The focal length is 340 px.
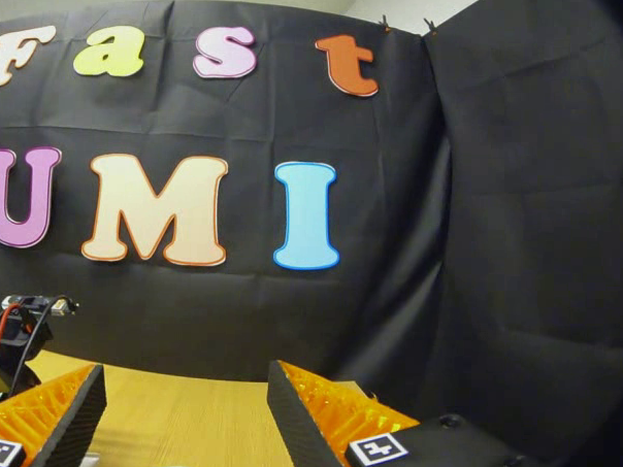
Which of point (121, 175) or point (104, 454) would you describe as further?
point (121, 175)

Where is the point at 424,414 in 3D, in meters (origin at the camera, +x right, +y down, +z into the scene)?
(0.420, 0.623, 0.868)

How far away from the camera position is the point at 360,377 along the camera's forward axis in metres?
0.884

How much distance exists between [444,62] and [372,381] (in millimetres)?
1218

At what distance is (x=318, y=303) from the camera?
0.843 meters

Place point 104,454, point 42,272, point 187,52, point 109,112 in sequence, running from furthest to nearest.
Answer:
point 187,52
point 109,112
point 42,272
point 104,454

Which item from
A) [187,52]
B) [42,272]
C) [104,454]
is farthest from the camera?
[187,52]

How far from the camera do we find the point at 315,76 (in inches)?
39.38

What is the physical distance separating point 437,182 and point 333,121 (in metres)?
0.384

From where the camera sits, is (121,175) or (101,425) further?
(121,175)

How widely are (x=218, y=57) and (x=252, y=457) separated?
1246 millimetres

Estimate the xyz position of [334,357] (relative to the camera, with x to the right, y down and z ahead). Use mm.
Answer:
(86, 380, 867)

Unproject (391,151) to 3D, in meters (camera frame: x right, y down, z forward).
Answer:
(0.256, -0.271, 0.965)

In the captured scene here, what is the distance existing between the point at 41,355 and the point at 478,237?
1.269 metres

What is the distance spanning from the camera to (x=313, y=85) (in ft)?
3.245

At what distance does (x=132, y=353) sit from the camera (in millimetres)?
723

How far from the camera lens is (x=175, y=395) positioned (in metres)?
0.651

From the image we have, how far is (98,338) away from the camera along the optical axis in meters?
0.697

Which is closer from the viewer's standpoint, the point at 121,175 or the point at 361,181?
the point at 121,175

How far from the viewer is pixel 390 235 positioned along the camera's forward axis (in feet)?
3.008

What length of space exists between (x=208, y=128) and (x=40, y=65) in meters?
0.745

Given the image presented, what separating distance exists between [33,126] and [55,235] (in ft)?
1.377

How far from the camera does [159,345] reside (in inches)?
29.17
